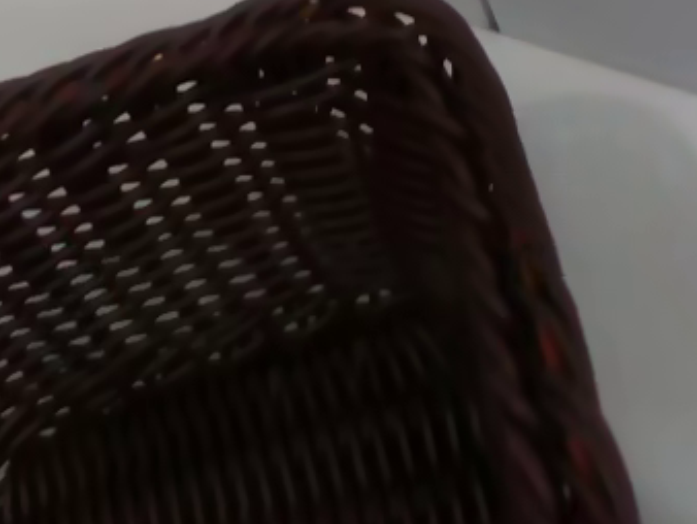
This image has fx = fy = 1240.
1. Please report the distance between the lens and the spot at (248,485). (in centimetres)
Roughly 33.0 cm.
2. Along the viewing direction, how far away is the spot at (27,312), in centimetres?
Roughly 32.6 cm.
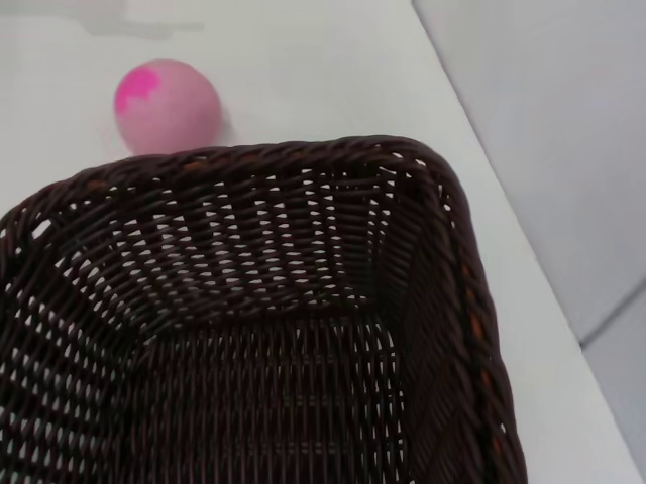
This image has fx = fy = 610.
3. Please report the distance between the lens and the spot at (431,63). (in centimetres)
Roughly 52.6 cm.
4. Along the viewing direction, how far away is the spot at (402,129), in centimetres?
Roughly 47.5 cm.
